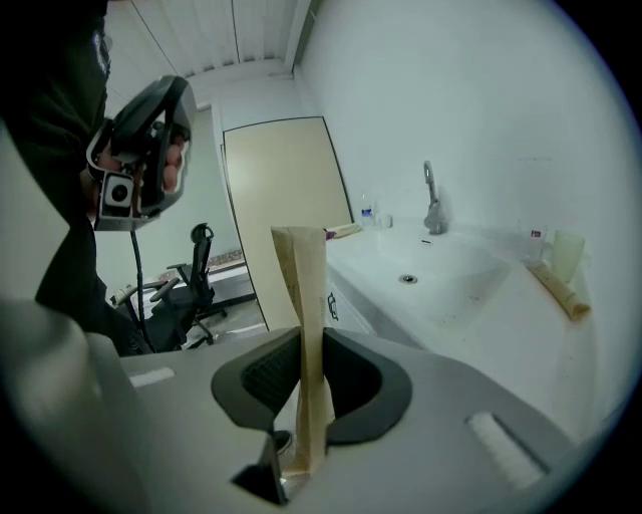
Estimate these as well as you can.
Prompt: Give me the range from the camera to the surface at column 250, row 171. [centimeters]
Response: about 102.8 cm

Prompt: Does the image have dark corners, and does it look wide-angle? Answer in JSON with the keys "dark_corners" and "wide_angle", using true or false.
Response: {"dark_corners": true, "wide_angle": true}

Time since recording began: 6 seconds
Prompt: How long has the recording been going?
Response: 6 seconds

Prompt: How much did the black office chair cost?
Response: The photo can't show what the chair cost.

Prompt: the surface at column 387, row 238 vs the spot at column 308, row 332, which is further away
Response: the surface at column 387, row 238

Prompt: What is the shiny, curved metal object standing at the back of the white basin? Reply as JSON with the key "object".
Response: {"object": "faucet"}

